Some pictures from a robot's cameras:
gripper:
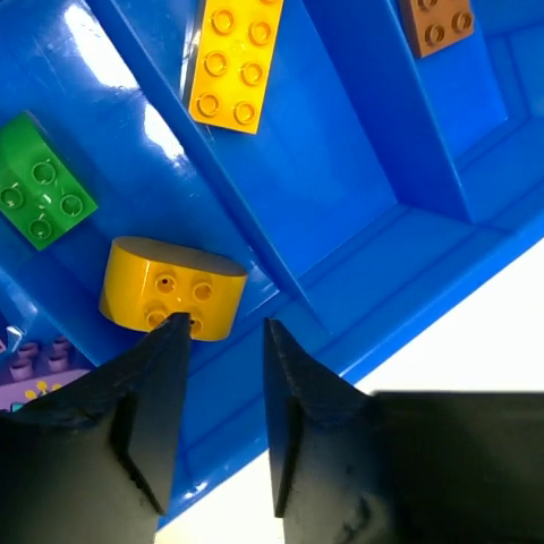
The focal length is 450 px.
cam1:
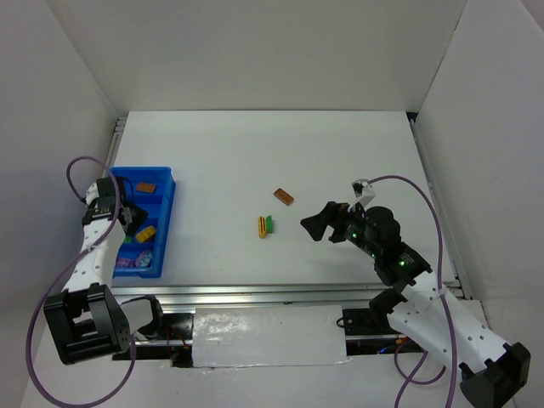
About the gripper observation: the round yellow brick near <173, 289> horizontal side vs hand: left
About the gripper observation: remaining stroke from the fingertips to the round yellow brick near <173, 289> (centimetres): 3.0
